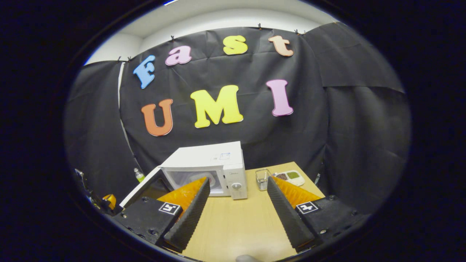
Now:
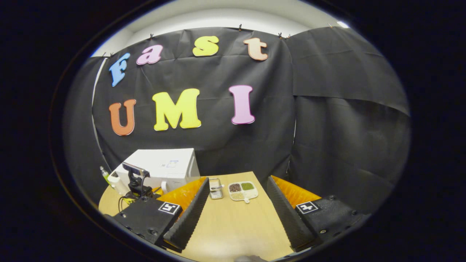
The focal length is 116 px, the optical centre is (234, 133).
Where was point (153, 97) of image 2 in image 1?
[192, 95]
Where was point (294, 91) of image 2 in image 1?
[323, 82]
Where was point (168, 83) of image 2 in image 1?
[205, 81]
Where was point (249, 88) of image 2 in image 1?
[285, 82]
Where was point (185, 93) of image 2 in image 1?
[224, 89]
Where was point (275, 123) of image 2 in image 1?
[311, 114]
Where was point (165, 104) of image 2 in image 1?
[205, 101]
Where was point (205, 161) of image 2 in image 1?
[249, 153]
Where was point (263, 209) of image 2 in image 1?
hidden
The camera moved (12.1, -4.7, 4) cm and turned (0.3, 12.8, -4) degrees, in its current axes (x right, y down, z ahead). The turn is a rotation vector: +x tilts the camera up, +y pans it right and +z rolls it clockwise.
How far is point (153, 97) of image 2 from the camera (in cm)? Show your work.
In image 1: (192, 95)
Lens distortion: too large to triangulate
Depth ~ 63.6 cm
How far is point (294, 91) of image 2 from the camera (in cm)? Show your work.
In image 1: (323, 82)
Lens distortion: too large to triangulate
Depth ~ 78.5 cm
